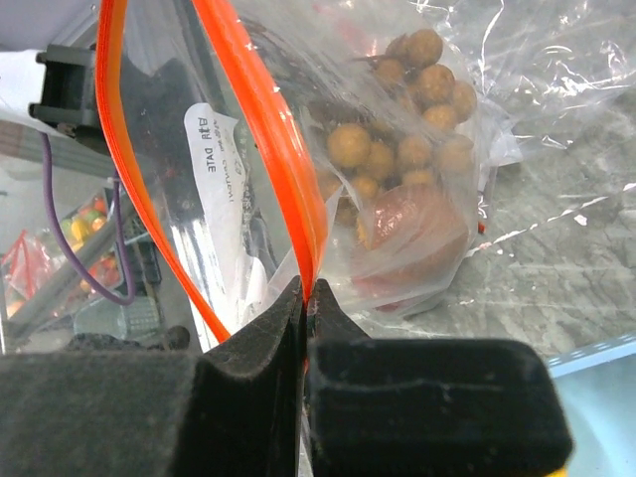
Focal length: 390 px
depth of the point at [4, 329] ... 60.2 cm
distance camera to the point at [390, 405] ... 3.6 cm
the point at [544, 237]/the point at [64, 108] farther from lens ... the point at [64, 108]
the point at [541, 87] distance from viewpoint ... 30.5 cm
the point at [604, 154] camera depth ... 28.3 cm
the point at [198, 412] observed depth ... 3.5 cm
estimated 3D distance, the point at [544, 237] to the point at [198, 412] ... 31.5 cm
